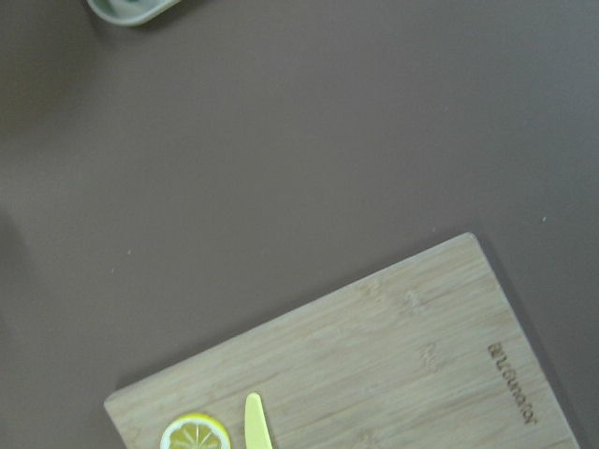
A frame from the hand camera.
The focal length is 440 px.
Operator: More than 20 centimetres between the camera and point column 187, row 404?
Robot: Yes
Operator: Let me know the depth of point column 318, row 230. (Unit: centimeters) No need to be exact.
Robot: 35 centimetres
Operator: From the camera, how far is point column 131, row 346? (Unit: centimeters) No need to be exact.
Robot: 37 centimetres
